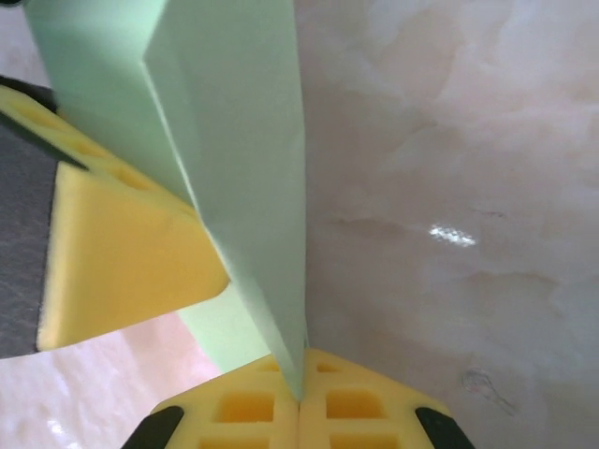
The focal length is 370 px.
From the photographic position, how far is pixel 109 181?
0.217 ft

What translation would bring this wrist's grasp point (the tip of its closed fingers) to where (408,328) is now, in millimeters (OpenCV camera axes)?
(29, -8, 6)

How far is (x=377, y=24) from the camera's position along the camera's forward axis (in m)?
0.107

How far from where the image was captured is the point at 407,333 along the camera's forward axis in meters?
0.099

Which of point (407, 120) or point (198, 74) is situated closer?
point (198, 74)

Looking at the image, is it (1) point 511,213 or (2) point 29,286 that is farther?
(1) point 511,213

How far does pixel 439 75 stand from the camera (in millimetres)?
98

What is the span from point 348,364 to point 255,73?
7.1 cm

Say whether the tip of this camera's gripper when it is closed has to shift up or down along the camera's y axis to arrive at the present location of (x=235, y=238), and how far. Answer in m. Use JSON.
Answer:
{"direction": "up", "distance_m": 0.033}

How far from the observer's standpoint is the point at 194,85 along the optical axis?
78mm

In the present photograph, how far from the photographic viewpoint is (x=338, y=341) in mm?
109

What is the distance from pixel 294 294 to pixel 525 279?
0.183 ft

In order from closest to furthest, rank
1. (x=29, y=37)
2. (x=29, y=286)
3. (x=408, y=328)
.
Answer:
(x=29, y=286)
(x=408, y=328)
(x=29, y=37)

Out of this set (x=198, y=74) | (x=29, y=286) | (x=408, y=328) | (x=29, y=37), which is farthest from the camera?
(x=29, y=37)

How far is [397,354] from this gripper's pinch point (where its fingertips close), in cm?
2.7

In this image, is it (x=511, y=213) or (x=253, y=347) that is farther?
(x=253, y=347)

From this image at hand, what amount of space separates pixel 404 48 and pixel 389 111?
0.018 meters

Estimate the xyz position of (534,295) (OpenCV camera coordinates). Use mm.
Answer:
(55, 16, 85)

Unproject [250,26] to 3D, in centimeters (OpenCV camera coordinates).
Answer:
(-1.2, -4.9, 8.8)

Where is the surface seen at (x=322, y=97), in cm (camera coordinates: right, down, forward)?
(0.7, -4.1, 11.5)

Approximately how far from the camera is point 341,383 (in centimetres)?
7.1

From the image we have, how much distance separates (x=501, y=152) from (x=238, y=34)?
0.069m

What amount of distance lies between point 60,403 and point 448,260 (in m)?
0.199

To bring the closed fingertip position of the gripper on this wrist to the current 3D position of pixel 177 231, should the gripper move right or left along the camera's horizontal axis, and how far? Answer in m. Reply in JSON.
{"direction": "left", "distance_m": 0.025}

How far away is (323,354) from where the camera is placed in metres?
0.085

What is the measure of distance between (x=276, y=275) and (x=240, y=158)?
0.030 meters

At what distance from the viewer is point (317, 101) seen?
0.380 ft
